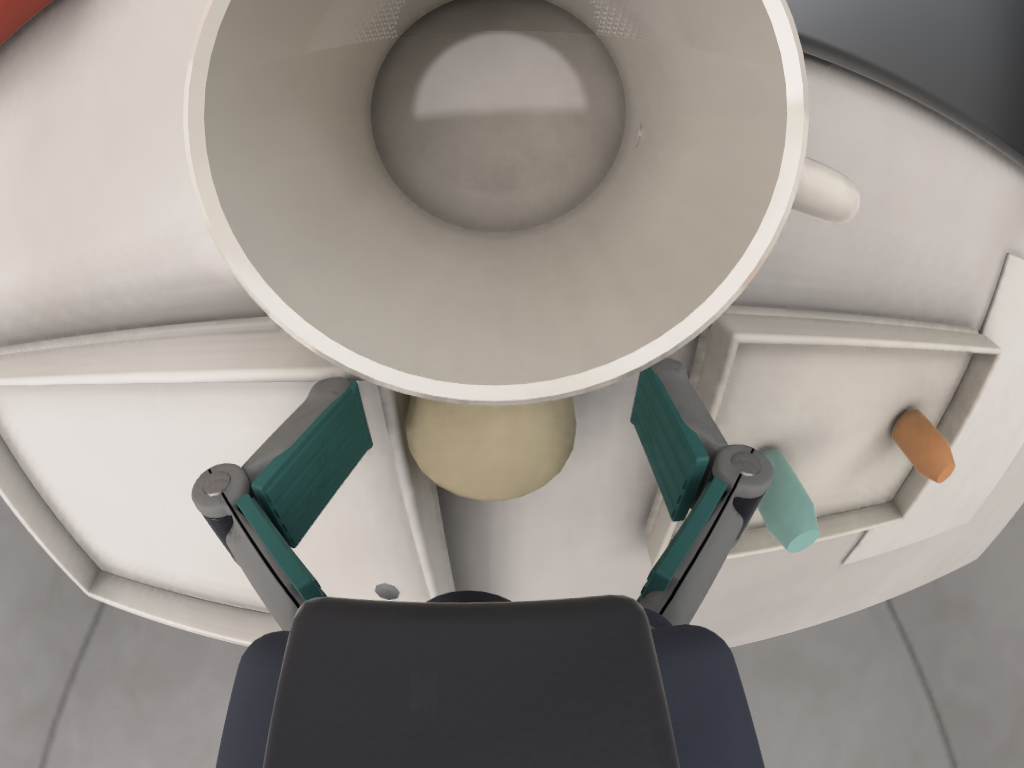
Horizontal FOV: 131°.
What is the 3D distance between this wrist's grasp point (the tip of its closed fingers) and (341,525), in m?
0.13

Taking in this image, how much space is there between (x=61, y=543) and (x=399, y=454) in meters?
0.38

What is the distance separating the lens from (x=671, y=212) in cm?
8.4

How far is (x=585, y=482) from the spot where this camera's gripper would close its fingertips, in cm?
10.1

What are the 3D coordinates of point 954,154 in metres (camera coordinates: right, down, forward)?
(0.203, -0.105, 0.114)

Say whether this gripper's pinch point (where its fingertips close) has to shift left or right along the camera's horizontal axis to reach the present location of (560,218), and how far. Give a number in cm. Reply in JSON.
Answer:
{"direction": "right", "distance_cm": 2.3}

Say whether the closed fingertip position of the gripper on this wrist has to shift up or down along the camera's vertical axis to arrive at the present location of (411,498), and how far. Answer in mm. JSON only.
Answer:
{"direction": "down", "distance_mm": 37}

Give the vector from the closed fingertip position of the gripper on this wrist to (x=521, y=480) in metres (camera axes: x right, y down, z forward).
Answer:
(0.011, 0.027, 0.001)

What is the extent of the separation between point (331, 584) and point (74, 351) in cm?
19.9

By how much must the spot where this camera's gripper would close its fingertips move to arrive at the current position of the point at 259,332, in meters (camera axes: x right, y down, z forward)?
(-0.082, -0.022, 0.007)

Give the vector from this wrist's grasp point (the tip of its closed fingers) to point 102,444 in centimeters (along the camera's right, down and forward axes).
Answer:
(-22.7, 3.1, 4.4)

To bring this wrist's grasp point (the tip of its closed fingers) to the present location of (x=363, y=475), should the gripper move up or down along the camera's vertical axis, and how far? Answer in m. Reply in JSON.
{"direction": "down", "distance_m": 0.037}

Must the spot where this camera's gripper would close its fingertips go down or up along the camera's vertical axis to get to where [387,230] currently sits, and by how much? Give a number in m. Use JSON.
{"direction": "up", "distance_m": 0.042}

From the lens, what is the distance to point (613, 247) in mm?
98

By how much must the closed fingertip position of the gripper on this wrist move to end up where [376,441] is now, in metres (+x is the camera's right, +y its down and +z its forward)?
(-0.048, 0.020, 0.041)

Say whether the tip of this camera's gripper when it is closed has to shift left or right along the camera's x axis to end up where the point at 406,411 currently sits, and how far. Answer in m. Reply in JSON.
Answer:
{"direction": "left", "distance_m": 0.027}

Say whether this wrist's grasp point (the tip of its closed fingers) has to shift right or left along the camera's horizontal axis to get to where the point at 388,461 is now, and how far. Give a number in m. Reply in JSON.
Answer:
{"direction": "left", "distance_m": 0.044}

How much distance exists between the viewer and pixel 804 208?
6.5 cm

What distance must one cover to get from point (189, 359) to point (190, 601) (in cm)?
27.9

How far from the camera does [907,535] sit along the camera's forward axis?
0.28 m
